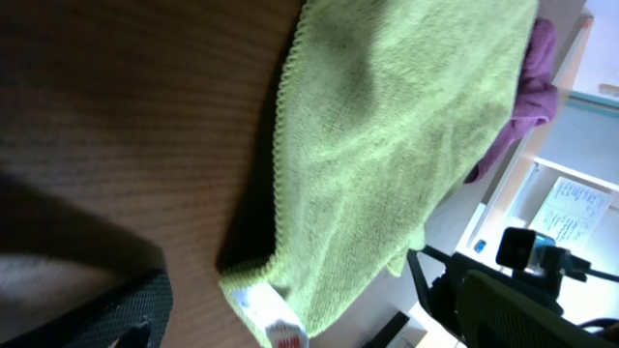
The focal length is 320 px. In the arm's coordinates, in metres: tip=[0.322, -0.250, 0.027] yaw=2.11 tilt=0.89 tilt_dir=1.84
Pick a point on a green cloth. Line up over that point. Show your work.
Green cloth: pixel (397, 96)
Spot straight below the gripper: (227, 223)
Offset right in the picture: about 0.088 m
Offset up in the picture: about 0.026 m
Picture right, in the arm's axes = (cos(yaw), sin(yaw)) = (cos(2.11), sin(2.11)) = (-0.513, 0.858)
Picture up, in the arm's axes = (-sin(yaw), cos(yaw)) = (-0.858, -0.513)
Move = offset right * picture right + offset up * picture up = 0.088 * (-0.513, 0.858) + 0.026 * (-0.858, -0.513) = (-0.067, 0.062) m
New position = tip + move = (0.322, -0.250) + (-0.067, 0.062) = (0.255, -0.188) m
Distance to move = sqrt((-0.067)^2 + 0.062^2) = 0.091 m
Already lined up (within 0.02 m)? 0.091 >= 0.02, so no
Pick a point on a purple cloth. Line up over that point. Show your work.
Purple cloth: pixel (536, 102)
Spot straight below the gripper: (227, 223)
Offset right in the picture: about 0.419 m
Offset up in the picture: about -0.081 m, ignoring height (the point only appears above the landing spot because of the viewpoint)
Picture right, in the arm's axes = (cos(yaw), sin(yaw)) = (cos(2.11), sin(2.11)) = (-0.513, 0.858)
Picture up, in the arm's axes = (-sin(yaw), cos(yaw)) = (-0.858, -0.513)
Move = offset right * picture right + offset up * picture up = 0.419 * (-0.513, 0.858) + (-0.081) * (-0.858, -0.513) = (-0.145, 0.401) m
New position = tip + move = (0.322, -0.250) + (-0.145, 0.401) = (0.177, 0.151) m
Distance to move = sqrt((-0.145)^2 + 0.401^2) = 0.426 m
Already lined up (within 0.02 m)? 0.426 >= 0.02, so no
